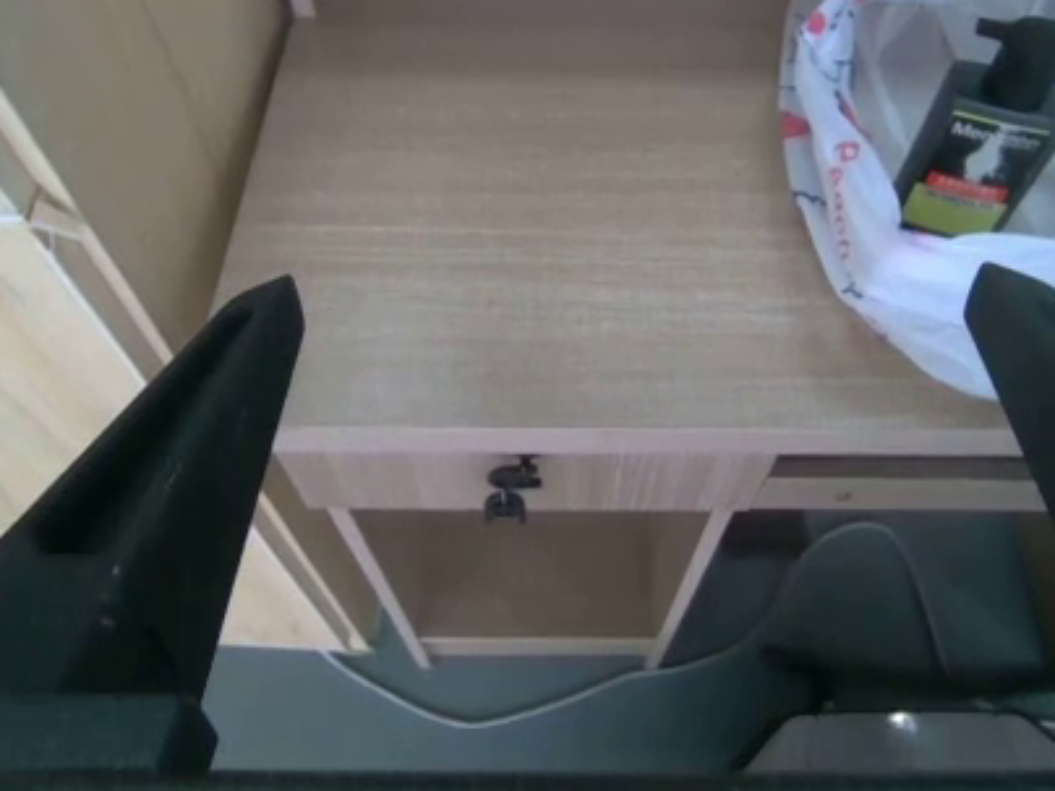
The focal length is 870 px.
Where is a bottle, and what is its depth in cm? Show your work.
Location: (996, 126)
Edge pixels: (936, 102), (1048, 158)
Apparent size = sqrt((1048 - 936)^2 + (158 - 102)^2) = 125 px
True size ≈ 6.2 cm
Distance = focal length * true size / apparent size = 870 * 6.2 / 125 = 43.2 cm
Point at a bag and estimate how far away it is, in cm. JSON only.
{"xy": [878, 30], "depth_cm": 56.5}
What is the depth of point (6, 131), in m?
0.338
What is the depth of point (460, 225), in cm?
49.5
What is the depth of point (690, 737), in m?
0.976
